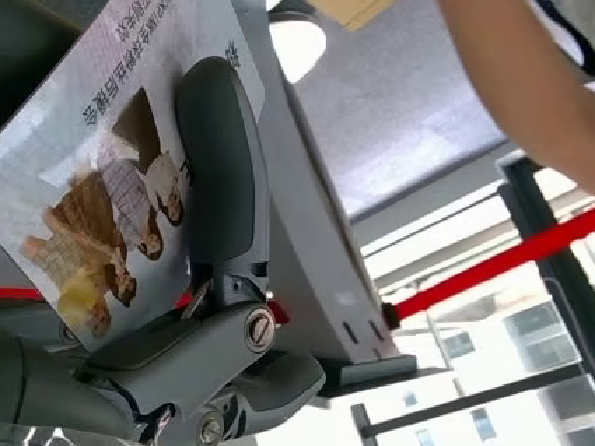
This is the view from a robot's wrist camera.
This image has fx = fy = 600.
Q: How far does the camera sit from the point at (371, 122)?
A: I'd say 2.476 m.
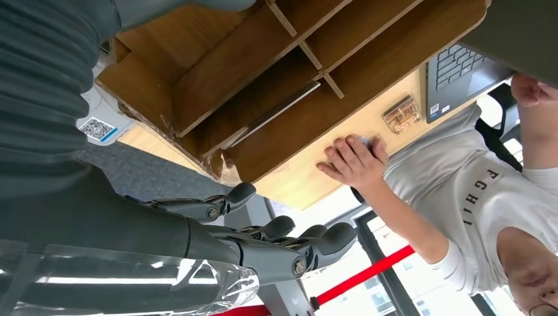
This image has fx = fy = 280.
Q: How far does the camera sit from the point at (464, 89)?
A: I'd say 0.491 m.
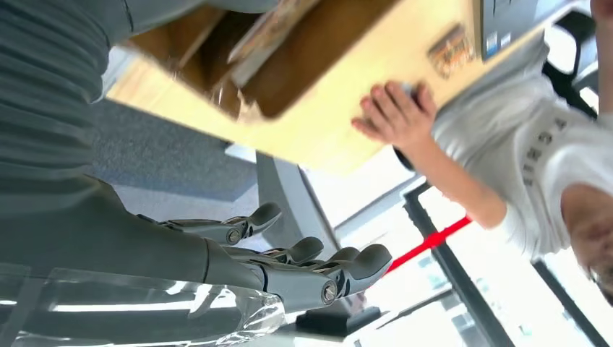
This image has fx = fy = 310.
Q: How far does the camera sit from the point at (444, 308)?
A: I'd say 3.175 m.
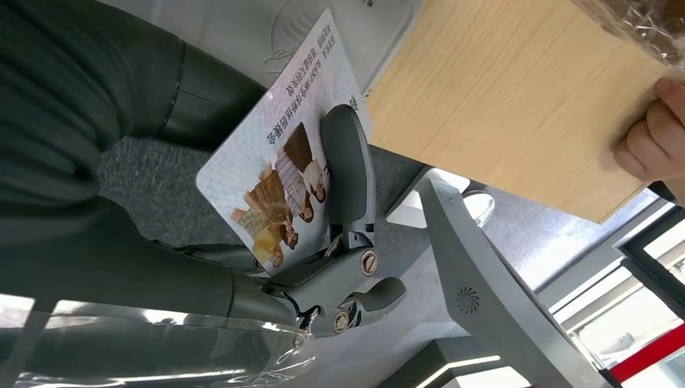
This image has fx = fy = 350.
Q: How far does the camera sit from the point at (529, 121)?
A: I'd say 0.308 m.
